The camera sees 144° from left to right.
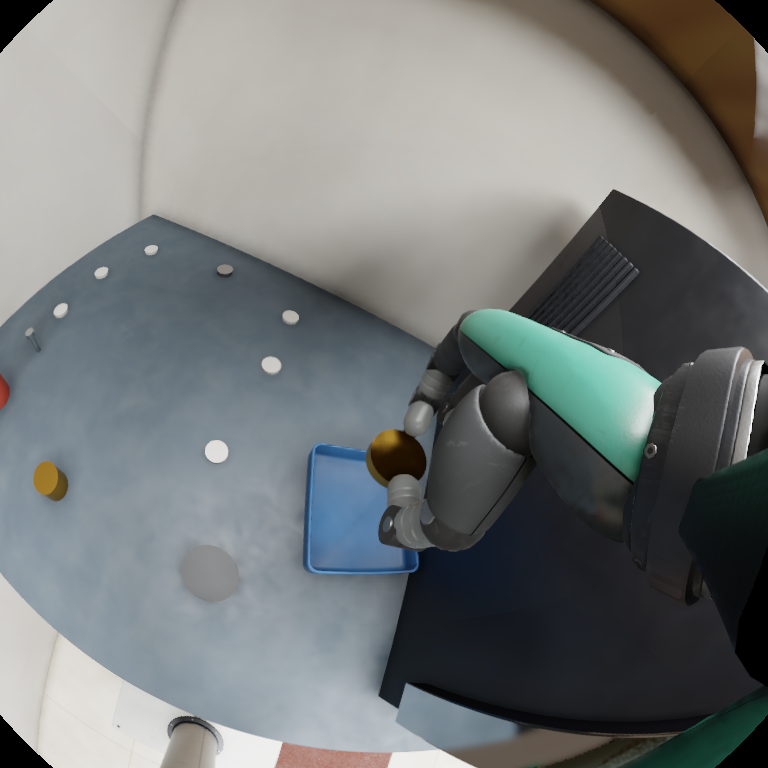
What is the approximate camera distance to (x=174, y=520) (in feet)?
0.761

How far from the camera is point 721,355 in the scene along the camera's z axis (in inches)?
1.47

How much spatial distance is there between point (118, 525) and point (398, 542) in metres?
0.280

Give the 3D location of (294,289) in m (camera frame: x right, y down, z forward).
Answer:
(-0.155, -0.163, 0.496)

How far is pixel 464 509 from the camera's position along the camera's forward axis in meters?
0.102

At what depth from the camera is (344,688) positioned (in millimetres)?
196

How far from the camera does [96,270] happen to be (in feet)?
1.054

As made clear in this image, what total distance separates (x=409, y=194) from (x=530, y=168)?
177 mm

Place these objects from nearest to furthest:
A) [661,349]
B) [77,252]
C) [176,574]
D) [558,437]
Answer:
[558,437]
[661,349]
[176,574]
[77,252]

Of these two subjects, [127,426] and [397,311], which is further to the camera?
[397,311]

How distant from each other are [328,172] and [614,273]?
39.7 centimetres

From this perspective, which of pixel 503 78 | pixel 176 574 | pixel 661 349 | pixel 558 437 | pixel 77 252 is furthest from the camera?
pixel 77 252

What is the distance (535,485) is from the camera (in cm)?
20.6

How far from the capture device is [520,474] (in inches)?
3.65

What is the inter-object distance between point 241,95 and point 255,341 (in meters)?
0.406

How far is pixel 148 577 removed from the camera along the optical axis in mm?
186

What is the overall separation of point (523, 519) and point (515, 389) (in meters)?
0.162

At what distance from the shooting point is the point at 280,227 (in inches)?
17.88

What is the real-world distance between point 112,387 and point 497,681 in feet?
1.529

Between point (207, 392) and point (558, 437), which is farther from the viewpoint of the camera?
point (207, 392)

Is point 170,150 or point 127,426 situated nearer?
point 127,426

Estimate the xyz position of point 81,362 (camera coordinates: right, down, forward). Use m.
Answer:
(-0.388, -0.028, 0.254)

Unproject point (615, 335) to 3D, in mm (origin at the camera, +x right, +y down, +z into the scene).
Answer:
(178, -37, 186)
